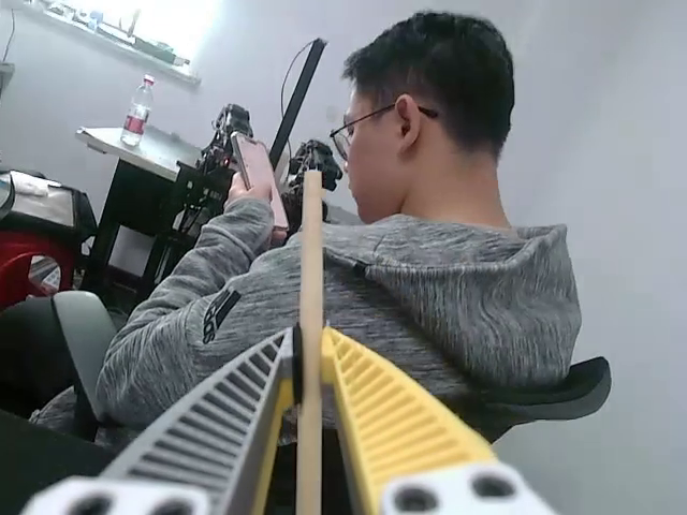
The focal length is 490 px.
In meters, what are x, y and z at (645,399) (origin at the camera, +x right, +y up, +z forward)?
(0.645, -0.304, 1.003)

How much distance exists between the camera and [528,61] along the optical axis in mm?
1699

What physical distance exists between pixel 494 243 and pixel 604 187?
1.046 m

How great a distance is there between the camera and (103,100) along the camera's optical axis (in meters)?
1.801

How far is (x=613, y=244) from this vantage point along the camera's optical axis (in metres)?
1.219

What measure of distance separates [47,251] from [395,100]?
1170 mm

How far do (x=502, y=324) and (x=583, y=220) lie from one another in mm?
1063

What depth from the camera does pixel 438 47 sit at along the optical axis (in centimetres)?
51.7

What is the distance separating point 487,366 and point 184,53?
1707 mm

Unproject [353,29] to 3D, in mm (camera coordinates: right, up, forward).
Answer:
(79, 797, 1755)

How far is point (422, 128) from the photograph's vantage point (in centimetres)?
53.3

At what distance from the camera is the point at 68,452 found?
38.8 centimetres

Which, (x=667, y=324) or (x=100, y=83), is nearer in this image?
(x=667, y=324)

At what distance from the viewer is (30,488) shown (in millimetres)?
346

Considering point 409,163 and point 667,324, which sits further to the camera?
point 667,324

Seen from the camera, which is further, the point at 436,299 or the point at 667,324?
the point at 667,324

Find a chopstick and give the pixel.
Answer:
[309, 258]

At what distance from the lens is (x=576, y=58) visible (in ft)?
5.048
